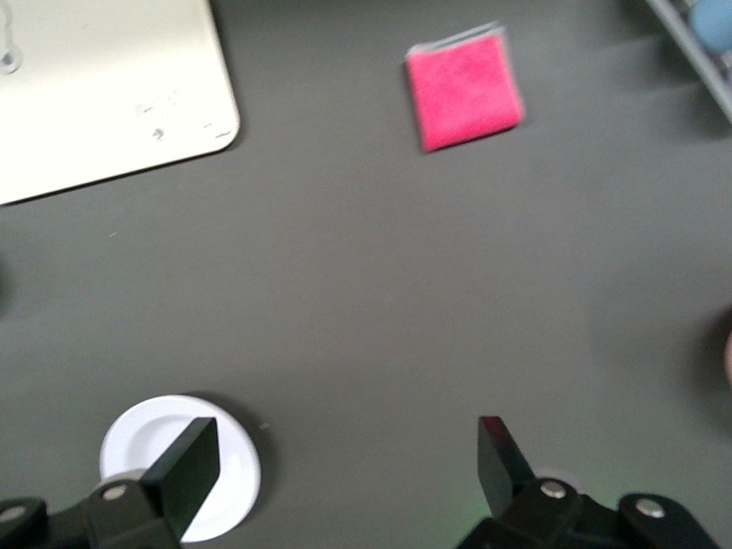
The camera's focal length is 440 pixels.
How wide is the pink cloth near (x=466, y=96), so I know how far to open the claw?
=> roughly 11.9 cm
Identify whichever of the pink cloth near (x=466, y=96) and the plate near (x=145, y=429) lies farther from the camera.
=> the plate
